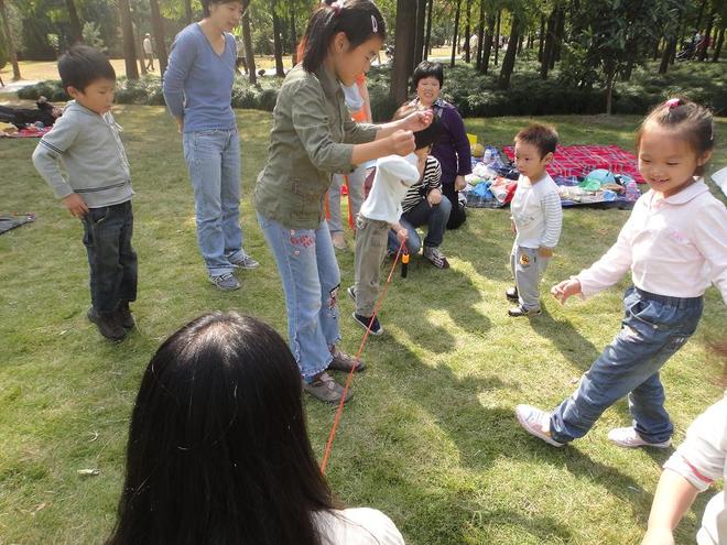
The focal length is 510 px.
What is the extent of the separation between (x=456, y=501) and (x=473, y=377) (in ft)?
3.04

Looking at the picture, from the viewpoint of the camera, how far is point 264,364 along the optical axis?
86 cm

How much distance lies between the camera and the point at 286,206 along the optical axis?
2.30 metres

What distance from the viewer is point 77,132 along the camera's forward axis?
2781 millimetres

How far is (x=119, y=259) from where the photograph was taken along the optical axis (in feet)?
10.5

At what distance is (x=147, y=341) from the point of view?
3287mm

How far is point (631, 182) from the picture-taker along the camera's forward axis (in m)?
5.91

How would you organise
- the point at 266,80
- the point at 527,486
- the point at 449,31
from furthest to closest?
the point at 449,31 → the point at 266,80 → the point at 527,486

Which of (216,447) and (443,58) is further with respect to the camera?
(443,58)

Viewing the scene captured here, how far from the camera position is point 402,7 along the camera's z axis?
924cm

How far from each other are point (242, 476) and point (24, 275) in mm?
4213

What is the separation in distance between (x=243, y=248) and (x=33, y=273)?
5.63 ft

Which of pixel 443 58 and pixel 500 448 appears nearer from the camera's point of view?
pixel 500 448

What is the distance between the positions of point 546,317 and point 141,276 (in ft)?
10.4

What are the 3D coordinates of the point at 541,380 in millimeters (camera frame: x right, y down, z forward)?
(1030, 625, 2951)

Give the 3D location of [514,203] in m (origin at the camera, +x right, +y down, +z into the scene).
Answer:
(1.03, -0.47, 3.46)

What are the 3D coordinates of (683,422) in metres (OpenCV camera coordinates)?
(1.63, 0.76, 2.60)

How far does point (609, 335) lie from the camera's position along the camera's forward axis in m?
3.37

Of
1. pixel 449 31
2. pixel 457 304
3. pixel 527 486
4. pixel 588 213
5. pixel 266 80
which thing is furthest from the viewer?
pixel 449 31

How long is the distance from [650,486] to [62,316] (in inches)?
145

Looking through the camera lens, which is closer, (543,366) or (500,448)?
(500,448)

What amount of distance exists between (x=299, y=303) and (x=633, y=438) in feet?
5.67

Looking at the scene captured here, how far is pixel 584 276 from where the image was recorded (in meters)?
2.26
